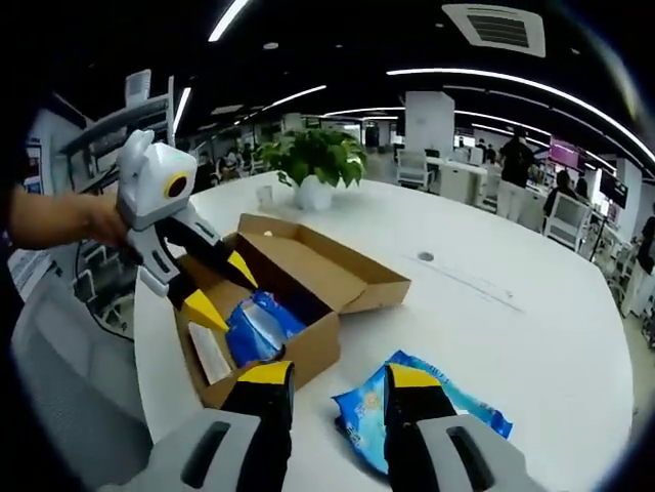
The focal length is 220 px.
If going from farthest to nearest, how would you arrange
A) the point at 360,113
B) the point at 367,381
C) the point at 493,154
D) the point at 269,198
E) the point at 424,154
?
the point at 360,113 > the point at 493,154 > the point at 424,154 > the point at 269,198 > the point at 367,381

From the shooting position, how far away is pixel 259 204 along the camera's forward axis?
33.59 inches

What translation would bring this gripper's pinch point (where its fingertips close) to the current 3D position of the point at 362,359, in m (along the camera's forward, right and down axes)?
(0.131, 0.021, 0.068)

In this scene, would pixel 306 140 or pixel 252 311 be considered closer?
pixel 252 311

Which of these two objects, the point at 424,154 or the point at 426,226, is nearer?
the point at 426,226

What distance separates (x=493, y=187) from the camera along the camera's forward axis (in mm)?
2164

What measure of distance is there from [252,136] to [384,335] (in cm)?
662.4

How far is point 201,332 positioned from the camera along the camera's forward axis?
209 mm

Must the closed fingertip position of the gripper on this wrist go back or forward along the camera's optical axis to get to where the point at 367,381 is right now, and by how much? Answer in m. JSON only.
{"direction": "forward", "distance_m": 0.061}

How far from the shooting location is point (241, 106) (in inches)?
168.44

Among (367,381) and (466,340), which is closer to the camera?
(367,381)

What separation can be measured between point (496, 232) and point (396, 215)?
368 mm

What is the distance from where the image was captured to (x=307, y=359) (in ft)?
0.675

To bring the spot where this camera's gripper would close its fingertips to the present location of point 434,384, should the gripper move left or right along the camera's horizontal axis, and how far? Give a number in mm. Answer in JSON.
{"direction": "right", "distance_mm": 32}

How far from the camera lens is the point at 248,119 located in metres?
4.869

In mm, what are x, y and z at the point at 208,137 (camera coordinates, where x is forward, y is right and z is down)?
(4591, -3680, -3570)

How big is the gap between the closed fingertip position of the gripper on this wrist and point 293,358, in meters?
0.088

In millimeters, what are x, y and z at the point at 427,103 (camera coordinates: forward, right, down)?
(3908, 2201, -3936)

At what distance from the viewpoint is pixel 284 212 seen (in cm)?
74.2

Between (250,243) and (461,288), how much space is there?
1.289 feet

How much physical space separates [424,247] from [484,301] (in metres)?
0.214

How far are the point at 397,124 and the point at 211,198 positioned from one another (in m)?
5.509

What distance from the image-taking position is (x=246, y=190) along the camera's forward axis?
115.4cm

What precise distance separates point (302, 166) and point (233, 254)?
1.474 ft

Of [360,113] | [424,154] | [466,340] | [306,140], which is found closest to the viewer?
[466,340]

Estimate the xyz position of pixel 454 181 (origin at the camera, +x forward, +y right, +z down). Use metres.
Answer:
(2.537, 1.624, -1.126)

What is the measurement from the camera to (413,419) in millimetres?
57
